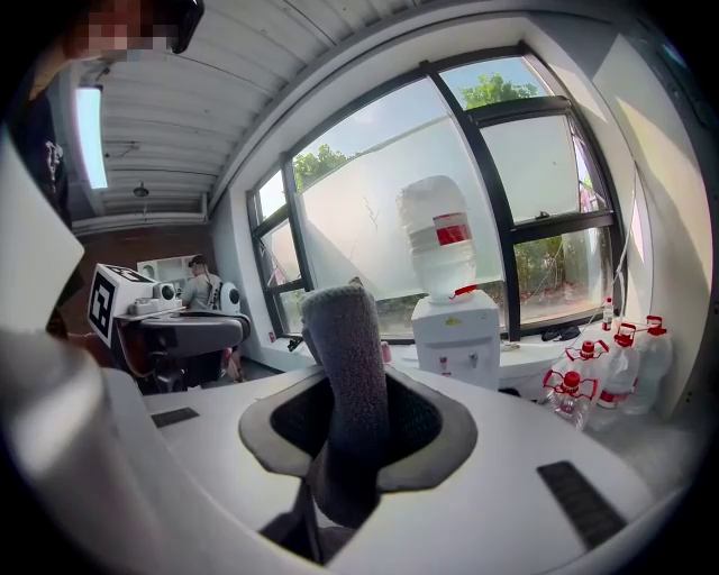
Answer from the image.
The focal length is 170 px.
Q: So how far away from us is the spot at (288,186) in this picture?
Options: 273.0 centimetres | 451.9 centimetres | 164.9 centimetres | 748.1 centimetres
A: 164.9 centimetres
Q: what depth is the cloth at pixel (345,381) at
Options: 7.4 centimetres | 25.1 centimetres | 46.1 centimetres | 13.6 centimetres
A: 7.4 centimetres
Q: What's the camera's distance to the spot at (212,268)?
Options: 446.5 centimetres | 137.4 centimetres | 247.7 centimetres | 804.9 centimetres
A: 247.7 centimetres
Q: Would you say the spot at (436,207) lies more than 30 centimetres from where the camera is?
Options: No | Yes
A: Yes
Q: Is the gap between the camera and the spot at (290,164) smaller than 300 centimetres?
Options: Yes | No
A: Yes
